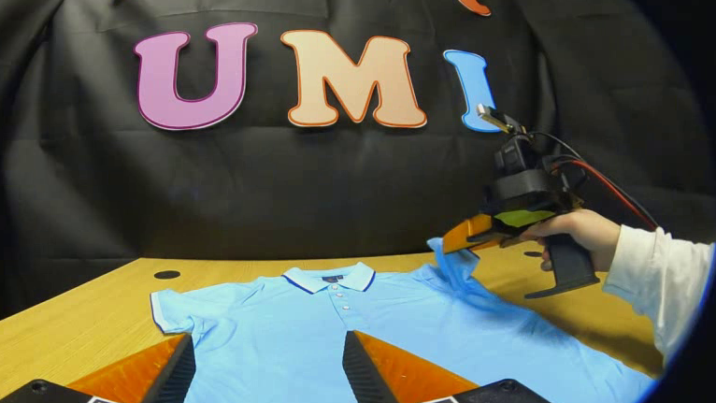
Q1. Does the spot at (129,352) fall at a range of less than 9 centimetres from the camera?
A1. No

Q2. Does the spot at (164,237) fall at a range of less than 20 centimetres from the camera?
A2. No

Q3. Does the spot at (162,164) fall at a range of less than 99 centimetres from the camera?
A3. Yes

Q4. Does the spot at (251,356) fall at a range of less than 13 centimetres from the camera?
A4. No

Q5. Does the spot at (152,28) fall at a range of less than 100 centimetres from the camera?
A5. Yes

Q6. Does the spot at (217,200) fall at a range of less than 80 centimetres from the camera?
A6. Yes

